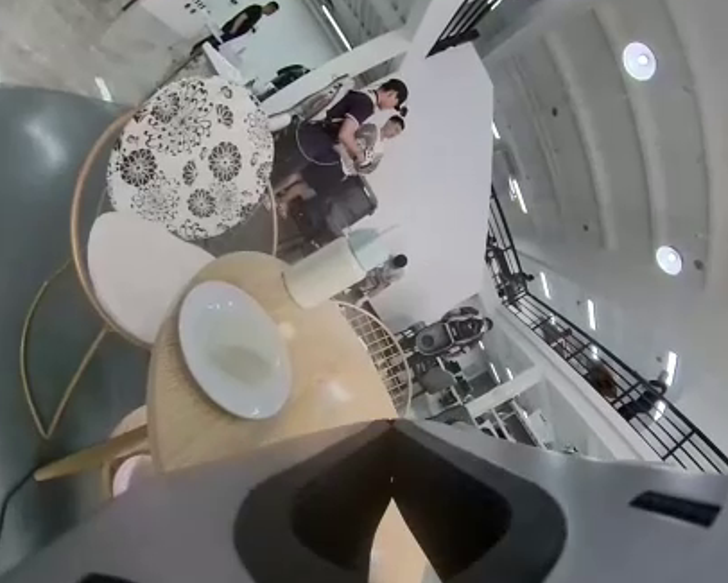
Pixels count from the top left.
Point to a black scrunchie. Black scrunchie not found
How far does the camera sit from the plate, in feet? 0.9 ft
